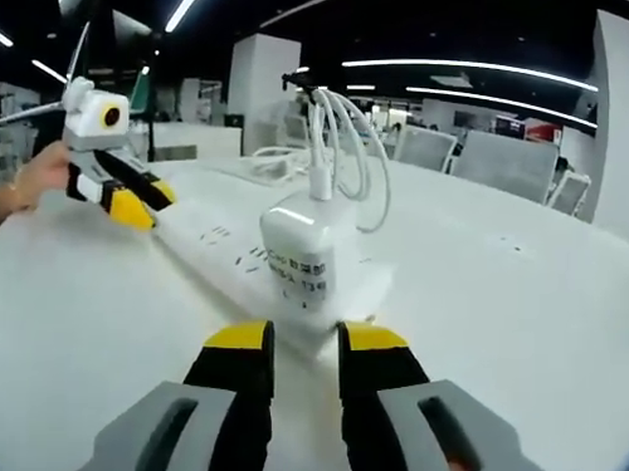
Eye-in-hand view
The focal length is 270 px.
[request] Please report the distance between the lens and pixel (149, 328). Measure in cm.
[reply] 12.9 cm.
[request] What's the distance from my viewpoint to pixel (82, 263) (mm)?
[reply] 165 mm.
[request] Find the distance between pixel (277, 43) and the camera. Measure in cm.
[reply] 396.8 cm.
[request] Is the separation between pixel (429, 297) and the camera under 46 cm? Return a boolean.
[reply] True
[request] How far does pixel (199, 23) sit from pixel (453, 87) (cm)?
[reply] 478.4 cm.
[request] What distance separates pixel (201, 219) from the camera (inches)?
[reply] 8.0 in.
